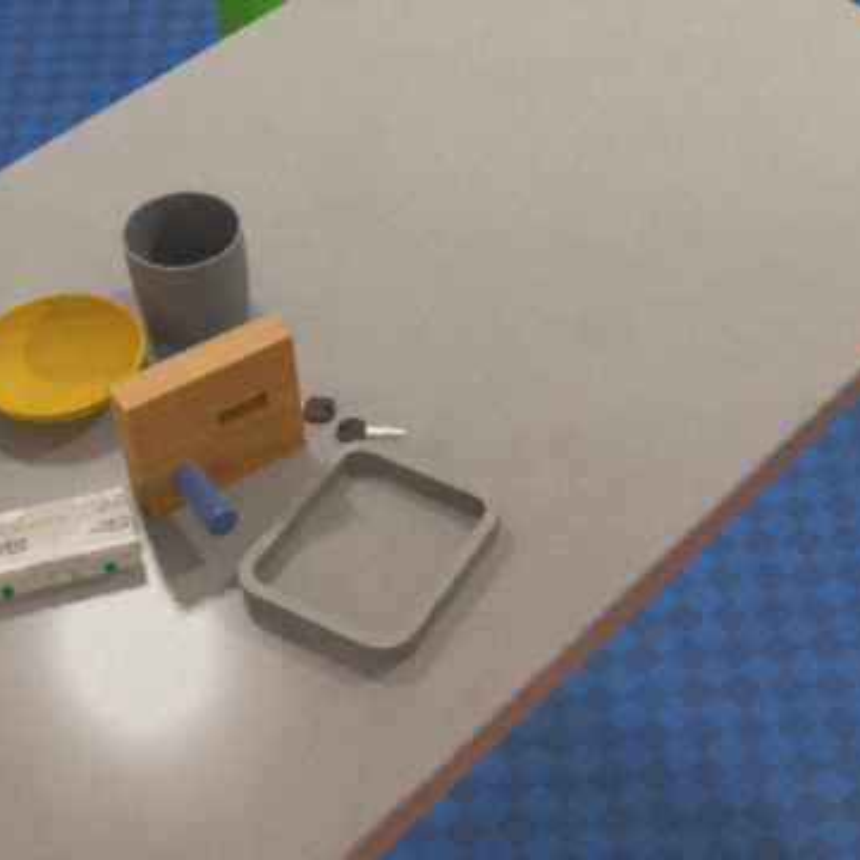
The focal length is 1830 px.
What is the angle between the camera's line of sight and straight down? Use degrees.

43

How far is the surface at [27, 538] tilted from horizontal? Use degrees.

0

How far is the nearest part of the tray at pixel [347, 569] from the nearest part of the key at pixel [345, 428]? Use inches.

0.5

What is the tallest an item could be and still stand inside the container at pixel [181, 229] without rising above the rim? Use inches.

2.6

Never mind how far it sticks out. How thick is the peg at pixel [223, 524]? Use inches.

0.7

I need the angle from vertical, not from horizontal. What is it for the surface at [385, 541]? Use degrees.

90

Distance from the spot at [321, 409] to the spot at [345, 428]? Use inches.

0.8

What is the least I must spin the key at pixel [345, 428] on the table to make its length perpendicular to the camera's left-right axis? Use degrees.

80

